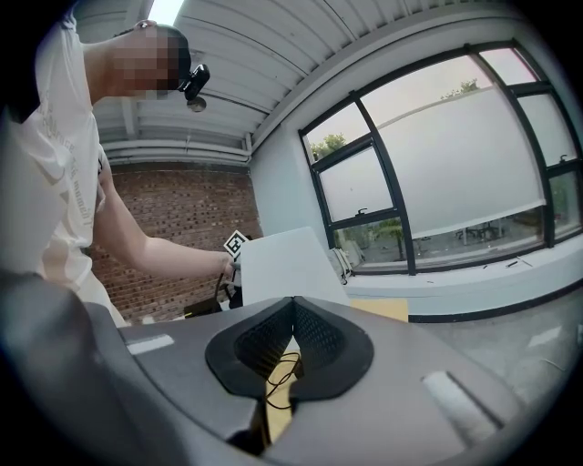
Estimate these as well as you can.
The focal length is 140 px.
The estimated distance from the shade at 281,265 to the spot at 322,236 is 5.2 ft.
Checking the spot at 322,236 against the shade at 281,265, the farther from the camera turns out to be the spot at 322,236.
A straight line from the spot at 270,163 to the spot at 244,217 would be 3.2 ft long.
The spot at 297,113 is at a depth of 5.0 ft.
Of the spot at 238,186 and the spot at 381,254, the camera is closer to the spot at 381,254.
